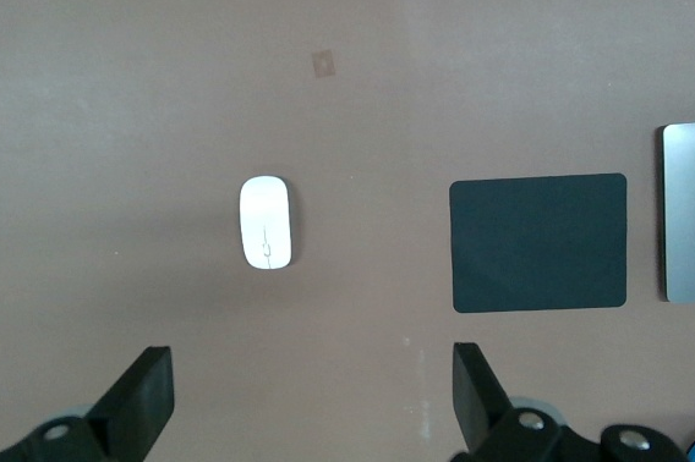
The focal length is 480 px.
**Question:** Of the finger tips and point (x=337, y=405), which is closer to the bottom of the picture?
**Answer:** point (x=337, y=405)

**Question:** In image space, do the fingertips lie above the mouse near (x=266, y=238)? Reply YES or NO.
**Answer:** NO

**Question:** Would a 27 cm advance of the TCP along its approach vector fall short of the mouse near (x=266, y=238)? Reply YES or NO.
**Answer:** YES

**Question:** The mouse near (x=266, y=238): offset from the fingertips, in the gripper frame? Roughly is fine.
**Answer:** 8 cm left, then 5 cm down, then 40 cm forward

